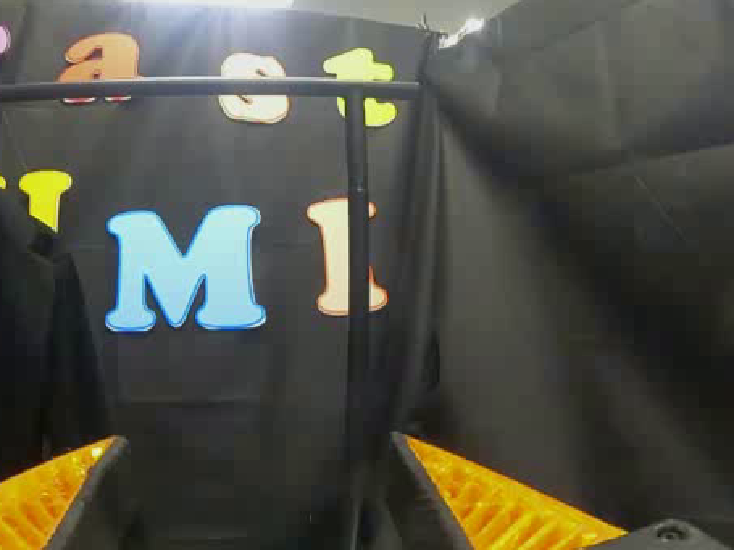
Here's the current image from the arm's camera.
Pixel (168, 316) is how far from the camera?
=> That's 101.4cm.
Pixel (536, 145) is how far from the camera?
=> That's 94.5cm.
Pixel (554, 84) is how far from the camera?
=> That's 91.9cm.
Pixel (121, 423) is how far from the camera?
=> That's 94.1cm.
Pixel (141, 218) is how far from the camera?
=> That's 102.0cm.
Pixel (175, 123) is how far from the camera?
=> That's 107.3cm.
